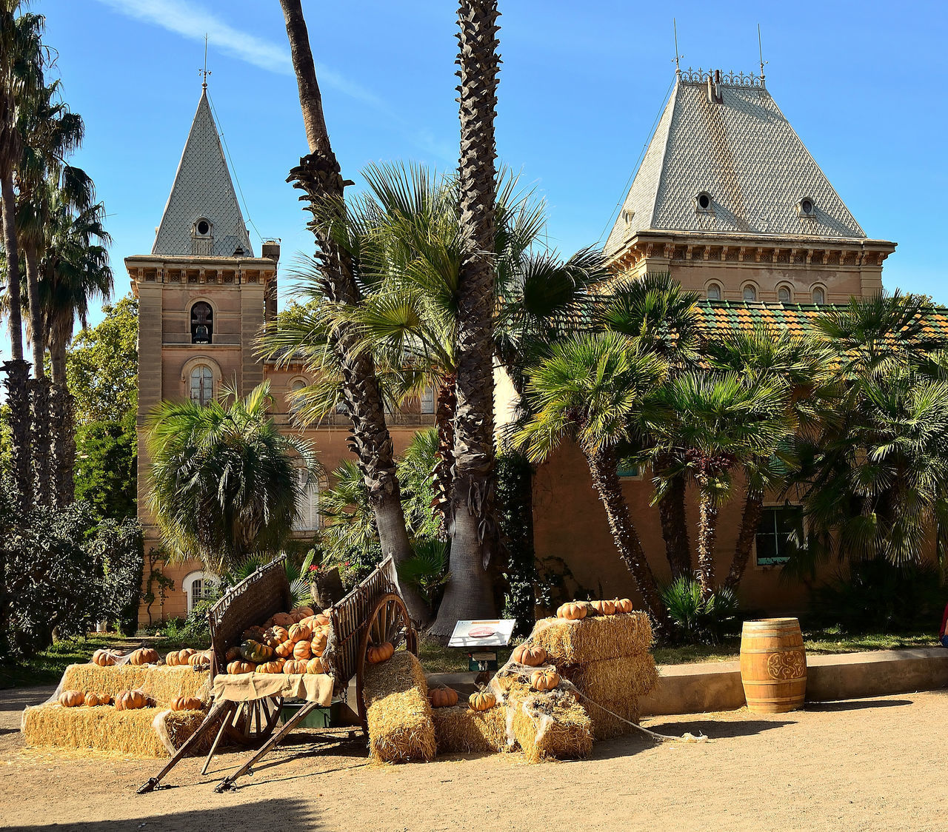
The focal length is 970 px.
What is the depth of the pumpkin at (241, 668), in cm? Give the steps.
Edges: (226, 668), (256, 664)
Actual size ≈ 23.7 cm
Size in pixels = √((256 - 226)² + (668 - 664)²) = 30 px
Distance = focal length · actual size / size in pixels = 970 · 23.7 / 30 = 766.3 cm
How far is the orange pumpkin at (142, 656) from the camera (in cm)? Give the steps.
Edges: (129, 658), (158, 655)
Actual size ≈ 26.1 cm
Size in pixels = √((158 - 129)² + (658 - 655)²) = 29 px
Distance = focal length · actual size / size in pixels = 970 · 26.1 / 29 = 873.0 cm
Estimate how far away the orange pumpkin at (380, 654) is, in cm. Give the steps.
Edges: (366, 657), (394, 648)
Actual size ≈ 23.4 cm
Size in pixels = √((394 - 366)² + (657 - 648)²) = 29 px
Distance = focal length · actual size / size in pixels = 970 · 23.4 / 29 = 782.7 cm
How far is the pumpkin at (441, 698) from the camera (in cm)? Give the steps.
Edges: (428, 697), (458, 697)
Actual size ≈ 24.0 cm
Size in pixels = 458 - 428 = 30 px
Distance = focal length · actual size / size in pixels = 970 · 24.0 / 30 = 776.0 cm
